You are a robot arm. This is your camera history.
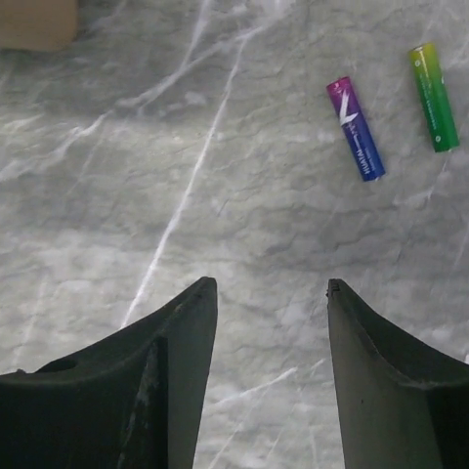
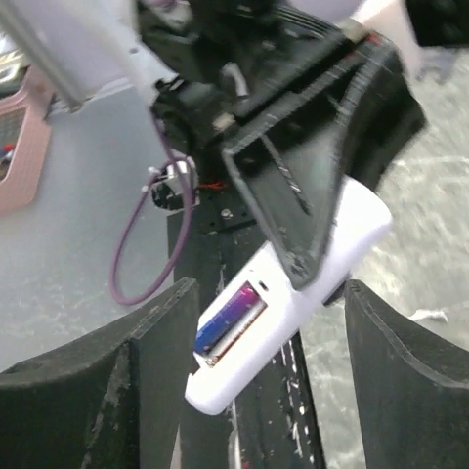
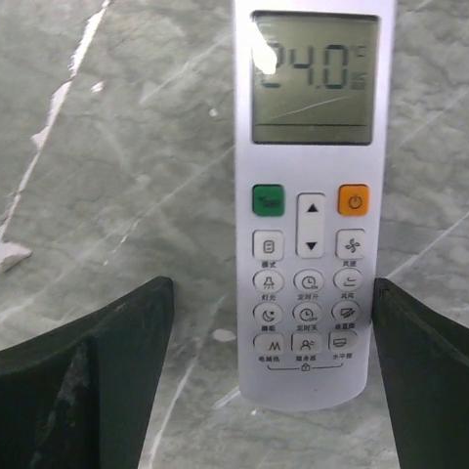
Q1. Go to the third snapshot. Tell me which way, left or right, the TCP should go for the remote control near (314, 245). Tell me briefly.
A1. From what I can see, right.

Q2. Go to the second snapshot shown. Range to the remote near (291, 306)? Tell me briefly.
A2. 8.0 in, roughly.

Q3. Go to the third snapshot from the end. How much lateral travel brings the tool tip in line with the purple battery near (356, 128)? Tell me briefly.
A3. 1.3 in right or so.

